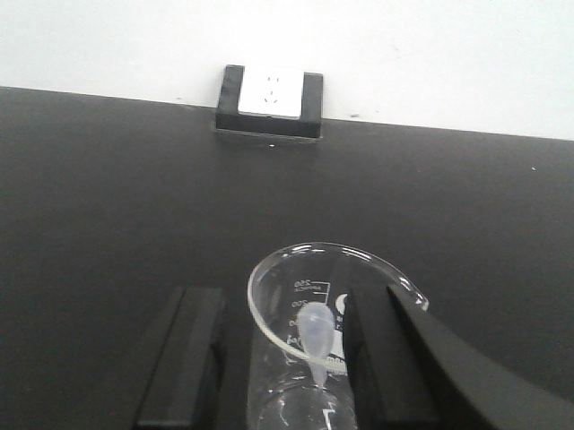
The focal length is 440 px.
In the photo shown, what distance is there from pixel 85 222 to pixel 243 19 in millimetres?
381

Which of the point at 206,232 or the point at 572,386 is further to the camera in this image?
the point at 206,232

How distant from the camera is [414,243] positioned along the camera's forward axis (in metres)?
0.412

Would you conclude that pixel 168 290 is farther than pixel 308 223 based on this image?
No

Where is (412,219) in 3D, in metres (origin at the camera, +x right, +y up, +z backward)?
(0.127, -0.018, -0.452)

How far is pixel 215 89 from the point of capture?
2.232 ft

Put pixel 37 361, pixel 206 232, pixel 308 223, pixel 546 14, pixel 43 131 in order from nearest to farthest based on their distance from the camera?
pixel 37 361, pixel 206 232, pixel 308 223, pixel 43 131, pixel 546 14

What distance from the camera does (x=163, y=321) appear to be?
0.319 feet

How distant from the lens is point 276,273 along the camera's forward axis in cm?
21.4

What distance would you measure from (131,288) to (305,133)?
356 mm

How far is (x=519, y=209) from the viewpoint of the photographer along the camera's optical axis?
491 millimetres

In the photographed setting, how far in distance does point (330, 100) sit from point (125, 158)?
0.322 metres

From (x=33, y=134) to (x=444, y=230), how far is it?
0.492 m

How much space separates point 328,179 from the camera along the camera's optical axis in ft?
1.691

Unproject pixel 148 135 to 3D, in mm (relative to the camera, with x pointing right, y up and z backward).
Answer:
(-180, 86, -581)

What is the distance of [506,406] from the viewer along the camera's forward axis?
7.3cm

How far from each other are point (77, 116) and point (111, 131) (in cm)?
7.4

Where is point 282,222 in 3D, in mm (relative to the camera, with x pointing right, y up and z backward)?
(-4, -21, -424)

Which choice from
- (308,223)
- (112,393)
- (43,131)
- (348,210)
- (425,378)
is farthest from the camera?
(43,131)

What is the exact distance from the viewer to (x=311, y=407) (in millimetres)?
188

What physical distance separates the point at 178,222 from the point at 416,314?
333 millimetres

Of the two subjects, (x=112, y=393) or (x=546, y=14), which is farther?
(x=546, y=14)

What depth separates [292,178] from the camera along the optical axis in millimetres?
509
